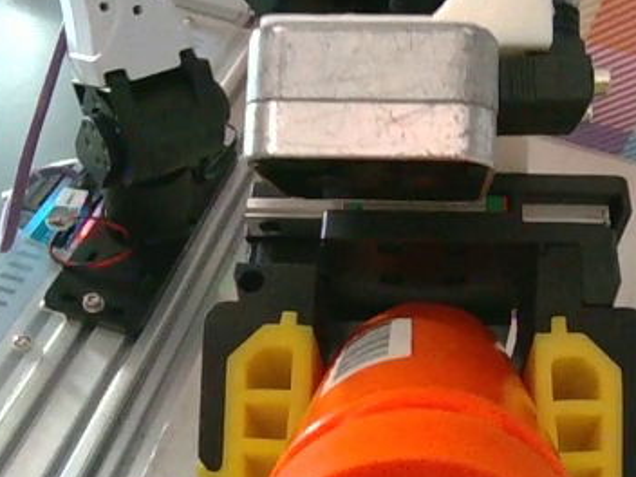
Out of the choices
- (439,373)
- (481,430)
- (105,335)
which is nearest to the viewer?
(481,430)

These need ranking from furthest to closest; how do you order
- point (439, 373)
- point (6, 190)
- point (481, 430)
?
1. point (6, 190)
2. point (439, 373)
3. point (481, 430)

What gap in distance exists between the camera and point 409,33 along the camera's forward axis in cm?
11.2

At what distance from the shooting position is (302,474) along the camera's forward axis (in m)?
0.08

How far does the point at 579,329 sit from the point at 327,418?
7.9cm

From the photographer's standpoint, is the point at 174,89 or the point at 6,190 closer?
the point at 174,89

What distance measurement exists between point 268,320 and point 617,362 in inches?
3.10

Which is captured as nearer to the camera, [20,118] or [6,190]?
[6,190]

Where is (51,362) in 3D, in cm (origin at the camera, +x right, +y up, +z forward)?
(-17.0, -8.0, 47.5)

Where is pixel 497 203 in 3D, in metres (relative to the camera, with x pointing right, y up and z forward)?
(0.044, 0.009, 0.172)

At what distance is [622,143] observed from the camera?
29.51 inches

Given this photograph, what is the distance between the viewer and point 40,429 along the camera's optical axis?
1.455ft

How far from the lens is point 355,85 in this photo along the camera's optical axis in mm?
112

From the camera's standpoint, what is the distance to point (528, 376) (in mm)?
157

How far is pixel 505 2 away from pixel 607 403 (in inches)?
3.43

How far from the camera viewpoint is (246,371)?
16.2 centimetres

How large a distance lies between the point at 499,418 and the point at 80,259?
18.00 inches

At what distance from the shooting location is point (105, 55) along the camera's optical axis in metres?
0.42

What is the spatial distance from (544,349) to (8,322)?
1.395 feet

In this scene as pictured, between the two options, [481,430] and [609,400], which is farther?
[609,400]

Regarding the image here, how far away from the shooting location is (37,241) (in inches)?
21.22

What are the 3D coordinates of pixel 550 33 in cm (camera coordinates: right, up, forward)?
(4.0, 3.5, 11.8)

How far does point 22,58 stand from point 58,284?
0.28 meters
